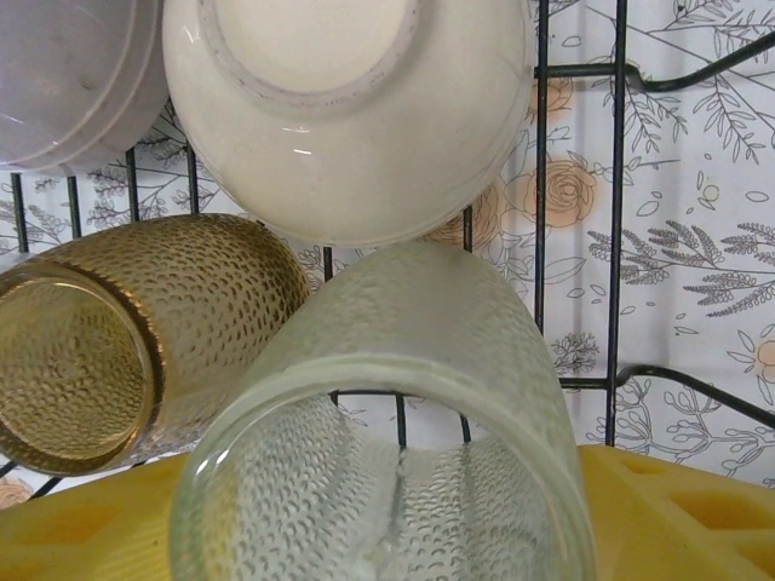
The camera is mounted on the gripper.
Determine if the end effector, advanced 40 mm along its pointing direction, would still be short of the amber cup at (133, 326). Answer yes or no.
no
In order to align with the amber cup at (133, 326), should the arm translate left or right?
left
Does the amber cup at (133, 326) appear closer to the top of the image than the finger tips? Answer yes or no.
yes
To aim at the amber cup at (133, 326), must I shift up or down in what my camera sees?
up
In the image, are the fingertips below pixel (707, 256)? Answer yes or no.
yes
